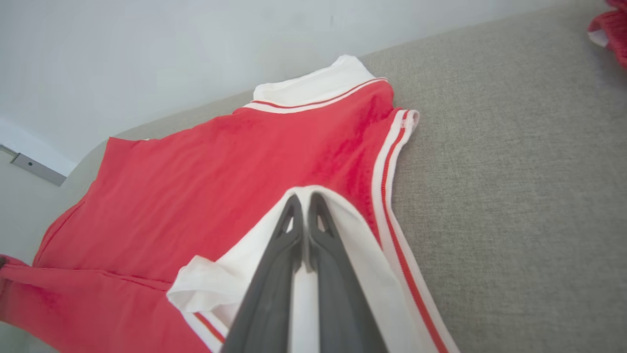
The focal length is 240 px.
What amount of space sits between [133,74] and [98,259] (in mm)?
458

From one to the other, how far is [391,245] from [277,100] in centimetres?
22.3

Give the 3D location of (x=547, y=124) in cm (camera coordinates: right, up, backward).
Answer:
(14.1, 4.3, -13.7)

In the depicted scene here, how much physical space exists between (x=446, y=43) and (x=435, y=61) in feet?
0.110

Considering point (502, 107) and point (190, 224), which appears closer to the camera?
point (502, 107)

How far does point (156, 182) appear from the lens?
283 mm

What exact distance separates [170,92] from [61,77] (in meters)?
0.288

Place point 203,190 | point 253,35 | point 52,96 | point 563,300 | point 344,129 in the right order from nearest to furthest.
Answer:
point 563,300 < point 344,129 < point 203,190 < point 253,35 < point 52,96

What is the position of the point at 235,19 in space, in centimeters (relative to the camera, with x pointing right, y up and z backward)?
(-12.9, 29.8, -39.6)

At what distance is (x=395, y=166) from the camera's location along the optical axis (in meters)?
0.159

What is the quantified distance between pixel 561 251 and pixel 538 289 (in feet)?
0.072

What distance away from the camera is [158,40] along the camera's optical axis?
444 millimetres

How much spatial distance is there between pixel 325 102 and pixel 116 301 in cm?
25.7

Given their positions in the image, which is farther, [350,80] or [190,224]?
[350,80]

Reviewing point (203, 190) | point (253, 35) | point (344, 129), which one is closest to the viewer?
point (344, 129)

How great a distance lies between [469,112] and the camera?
165 mm

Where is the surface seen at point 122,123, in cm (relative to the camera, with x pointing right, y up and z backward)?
(-51.9, 19.8, -64.3)

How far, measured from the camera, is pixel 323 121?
0.715 ft

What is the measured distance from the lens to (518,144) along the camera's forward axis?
138 mm

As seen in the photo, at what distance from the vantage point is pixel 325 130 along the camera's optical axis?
204 millimetres

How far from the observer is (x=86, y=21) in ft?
1.413

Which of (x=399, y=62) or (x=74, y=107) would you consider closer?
(x=399, y=62)

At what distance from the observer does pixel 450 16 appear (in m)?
0.342
